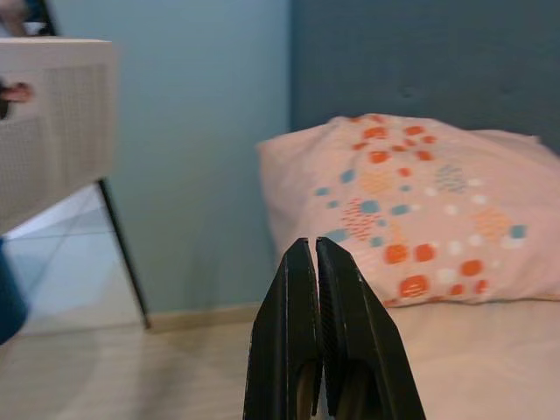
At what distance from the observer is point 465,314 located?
0.539 meters

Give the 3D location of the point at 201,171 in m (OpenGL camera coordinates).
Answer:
(-0.183, 0.083, -0.834)

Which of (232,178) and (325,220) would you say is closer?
(325,220)

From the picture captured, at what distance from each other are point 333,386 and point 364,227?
47.8 cm

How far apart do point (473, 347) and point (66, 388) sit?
0.961 metres

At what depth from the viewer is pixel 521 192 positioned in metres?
0.585

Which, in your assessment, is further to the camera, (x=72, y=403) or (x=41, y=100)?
(x=72, y=403)

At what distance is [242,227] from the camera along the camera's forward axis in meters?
0.920

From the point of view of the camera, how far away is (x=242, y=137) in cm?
81.1

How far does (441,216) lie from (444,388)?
0.240 m

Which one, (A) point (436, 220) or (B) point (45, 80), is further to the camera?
(A) point (436, 220)

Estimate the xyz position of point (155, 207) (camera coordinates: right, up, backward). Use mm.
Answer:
(-303, -1, -867)

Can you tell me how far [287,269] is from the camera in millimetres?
88

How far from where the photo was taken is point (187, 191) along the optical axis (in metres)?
0.853

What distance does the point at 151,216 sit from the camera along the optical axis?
878 millimetres

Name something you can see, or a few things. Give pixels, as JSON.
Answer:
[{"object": "dark blue headboard", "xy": [419, 61]}]

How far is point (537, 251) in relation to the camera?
1.761ft

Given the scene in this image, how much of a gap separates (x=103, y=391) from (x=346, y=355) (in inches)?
41.82
